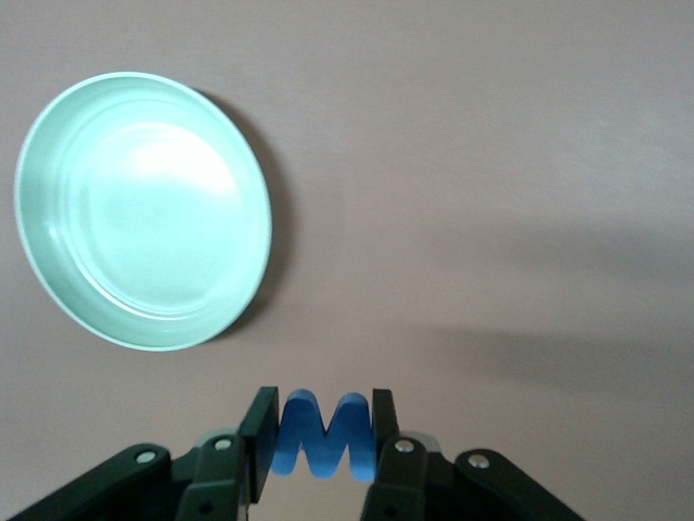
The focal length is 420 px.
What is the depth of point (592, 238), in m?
0.28
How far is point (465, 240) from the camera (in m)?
0.29
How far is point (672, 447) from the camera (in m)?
0.30
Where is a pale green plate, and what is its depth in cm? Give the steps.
Position in the image: (143, 203)
Edge pixels: (143, 74), (143, 348)
Span in pixels = 348 - 74 = 274 px
Actual span ~ 19.6 cm
Depth = focal length * actual span / span in pixels = 420 * 19.6 / 274 = 30.0 cm
